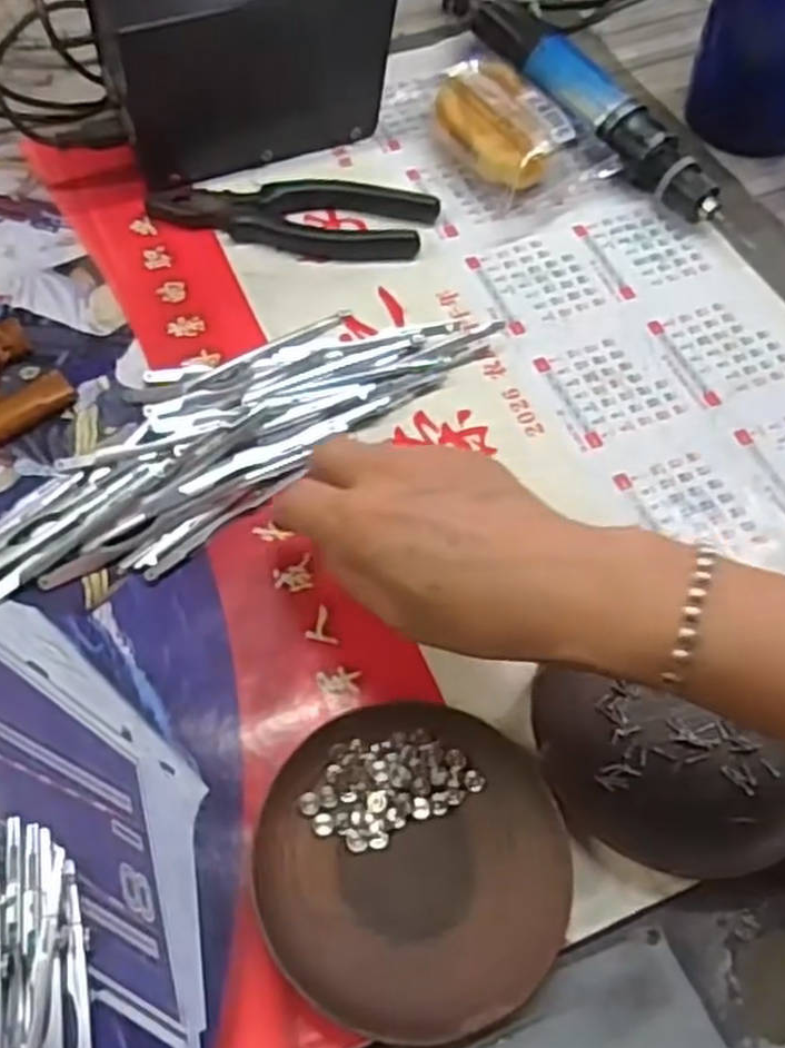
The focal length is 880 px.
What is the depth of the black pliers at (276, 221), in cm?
51.2
